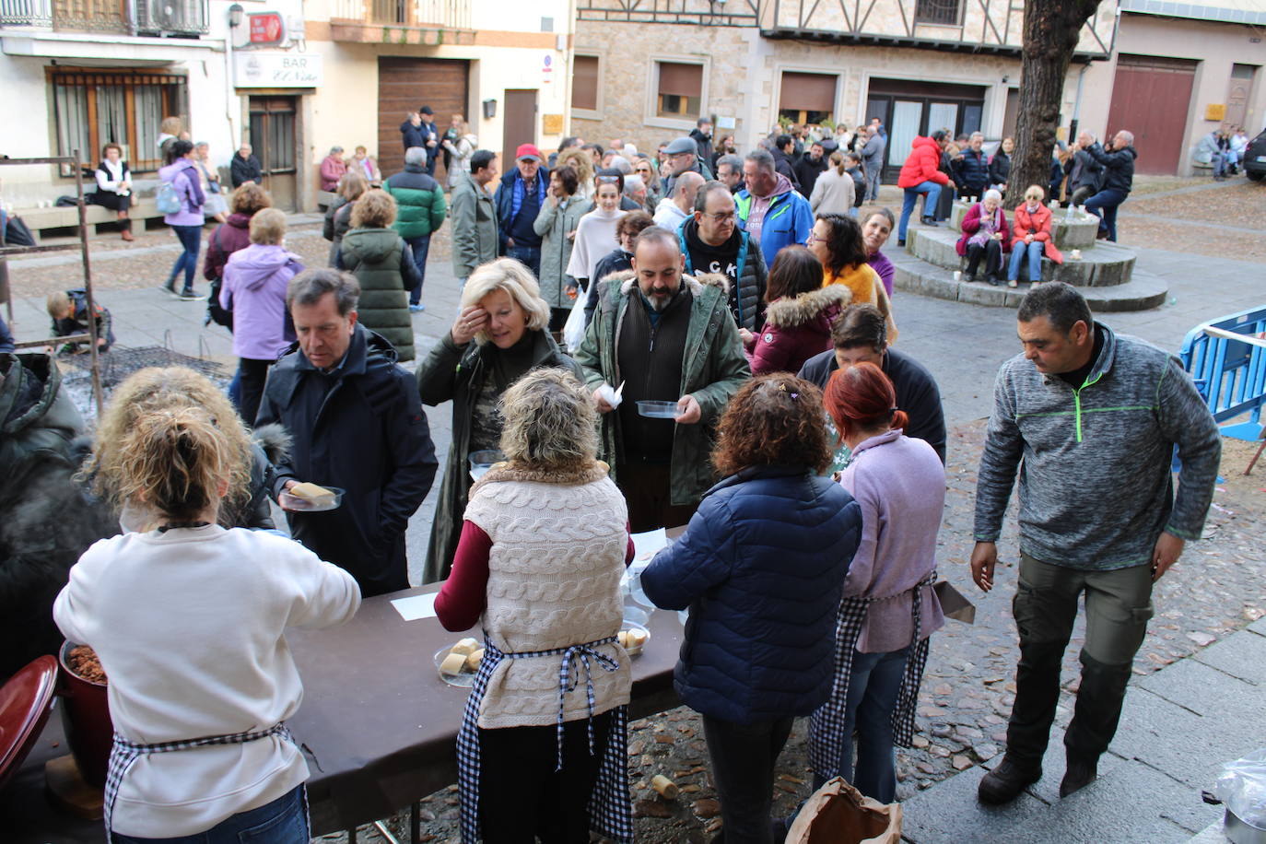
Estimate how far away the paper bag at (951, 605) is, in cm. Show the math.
Edges: (933, 584), (974, 621)
True span ≈ 19.6 cm
Apparent span = √((974 − 933)² + (621 − 584)²) = 55 px
Focal length ≈ 1120 px
Distance = focal length × true span ÷ apparent span = 1120 × 19.6 ÷ 55 = 399.1 cm
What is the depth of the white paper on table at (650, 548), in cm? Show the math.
Edges: (645, 531), (645, 565)
True span ≈ 11.8 cm
Apparent span = 565 − 531 = 34 px
Distance = focal length × true span ÷ apparent span = 1120 × 11.8 ÷ 34 = 388.7 cm
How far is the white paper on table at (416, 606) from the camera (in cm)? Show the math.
Edges: (390, 602), (437, 593)
True span ≈ 14.9 cm
Apparent span = √((437 − 390)² + (602 − 593)²) = 48 px
Distance = focal length × true span ÷ apparent span = 1120 × 14.9 ÷ 48 = 347.7 cm
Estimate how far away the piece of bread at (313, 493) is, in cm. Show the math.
Edges: (292, 485), (336, 504)
True span ≈ 14.4 cm
Apparent span = √((336 − 292)² + (504 − 485)²) = 48 px
Distance = focal length × true span ÷ apparent span = 1120 × 14.4 ÷ 48 = 336.0 cm
